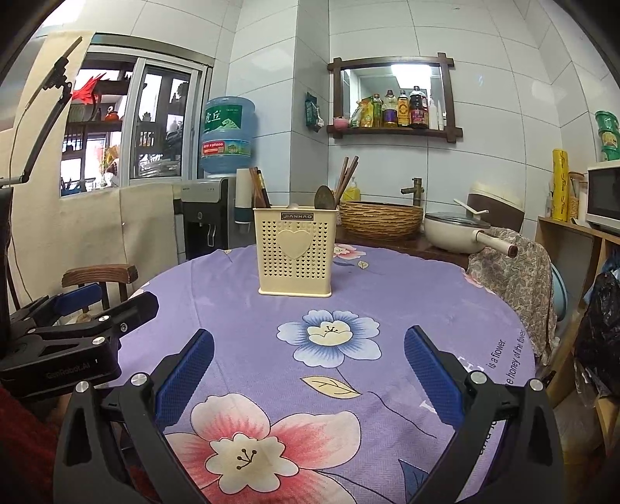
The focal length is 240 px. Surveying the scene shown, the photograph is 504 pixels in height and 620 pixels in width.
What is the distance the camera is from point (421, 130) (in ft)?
3.218

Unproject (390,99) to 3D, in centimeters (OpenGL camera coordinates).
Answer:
(43.5, 87.5, -101.9)

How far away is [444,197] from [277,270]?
3.560ft

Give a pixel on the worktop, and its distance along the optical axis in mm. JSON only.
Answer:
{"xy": [388, 294], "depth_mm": 426}

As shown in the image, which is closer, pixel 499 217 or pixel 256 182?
pixel 256 182

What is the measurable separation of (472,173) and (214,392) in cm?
136.2

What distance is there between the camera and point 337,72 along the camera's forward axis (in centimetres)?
113.2

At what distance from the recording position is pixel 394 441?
0.138m

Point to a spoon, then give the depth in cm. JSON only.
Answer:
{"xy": [324, 197], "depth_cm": 39.9}

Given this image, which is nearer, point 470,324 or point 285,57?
point 470,324

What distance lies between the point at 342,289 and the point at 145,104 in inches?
51.86

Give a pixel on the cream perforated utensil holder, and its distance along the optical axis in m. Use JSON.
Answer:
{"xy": [295, 255], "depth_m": 0.402}

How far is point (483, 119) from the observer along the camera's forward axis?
2.780 ft

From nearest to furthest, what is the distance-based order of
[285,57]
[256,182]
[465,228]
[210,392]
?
1. [210,392]
2. [256,182]
3. [465,228]
4. [285,57]

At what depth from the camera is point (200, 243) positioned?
43.35 inches

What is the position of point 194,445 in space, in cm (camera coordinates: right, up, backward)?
(-9.2, -14.7, -13.0)

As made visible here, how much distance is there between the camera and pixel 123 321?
100 mm

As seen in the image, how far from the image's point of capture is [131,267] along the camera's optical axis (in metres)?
0.491

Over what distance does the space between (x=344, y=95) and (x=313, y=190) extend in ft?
2.167

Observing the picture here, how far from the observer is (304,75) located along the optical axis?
977mm
